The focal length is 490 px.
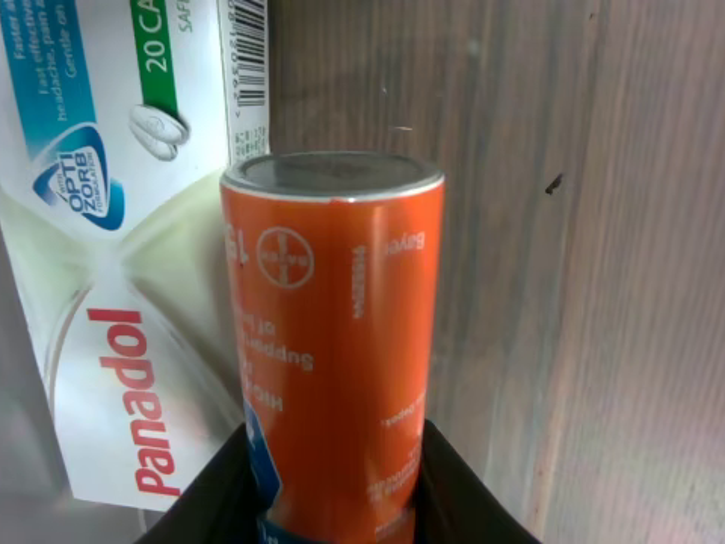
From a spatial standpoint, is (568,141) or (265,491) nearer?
(265,491)

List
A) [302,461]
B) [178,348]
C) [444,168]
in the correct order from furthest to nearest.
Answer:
1. [444,168]
2. [178,348]
3. [302,461]

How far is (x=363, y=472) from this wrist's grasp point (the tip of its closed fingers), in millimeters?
30

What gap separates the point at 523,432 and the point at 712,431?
0.139ft

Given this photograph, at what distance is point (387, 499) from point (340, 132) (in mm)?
73

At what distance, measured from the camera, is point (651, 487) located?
0.406ft

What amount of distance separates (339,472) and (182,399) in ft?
0.132

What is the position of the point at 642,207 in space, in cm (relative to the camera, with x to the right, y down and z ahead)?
(5.8, -1.3, 10.4)

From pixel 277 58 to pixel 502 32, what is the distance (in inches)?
1.82

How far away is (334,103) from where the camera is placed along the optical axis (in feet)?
0.345

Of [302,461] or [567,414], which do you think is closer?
[302,461]

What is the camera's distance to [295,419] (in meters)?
0.063

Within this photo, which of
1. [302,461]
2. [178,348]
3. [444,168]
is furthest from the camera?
[444,168]

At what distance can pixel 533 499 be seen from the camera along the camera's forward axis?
0.428 ft

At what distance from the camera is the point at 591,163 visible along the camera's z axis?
0.335 feet

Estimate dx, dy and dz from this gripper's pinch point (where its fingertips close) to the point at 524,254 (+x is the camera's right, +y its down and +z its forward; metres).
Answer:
(0.041, -0.038, 0.015)

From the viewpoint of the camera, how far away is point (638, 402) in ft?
0.385

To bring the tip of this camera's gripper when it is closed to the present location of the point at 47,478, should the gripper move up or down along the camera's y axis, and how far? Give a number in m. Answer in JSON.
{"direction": "down", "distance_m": 0.034}

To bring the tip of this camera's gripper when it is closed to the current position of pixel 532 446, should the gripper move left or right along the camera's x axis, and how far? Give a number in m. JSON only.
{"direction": "right", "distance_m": 0.048}

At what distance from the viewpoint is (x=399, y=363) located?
63mm

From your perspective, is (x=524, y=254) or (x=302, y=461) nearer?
(x=302, y=461)

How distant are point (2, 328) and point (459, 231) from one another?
133mm

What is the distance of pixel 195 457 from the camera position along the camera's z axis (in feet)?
0.322

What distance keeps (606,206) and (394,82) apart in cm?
5.1

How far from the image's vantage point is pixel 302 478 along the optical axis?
0.218 ft

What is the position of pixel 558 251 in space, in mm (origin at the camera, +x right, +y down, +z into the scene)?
(43, -4, 109)

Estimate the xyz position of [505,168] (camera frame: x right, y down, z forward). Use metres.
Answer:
(0.030, -0.022, 0.105)
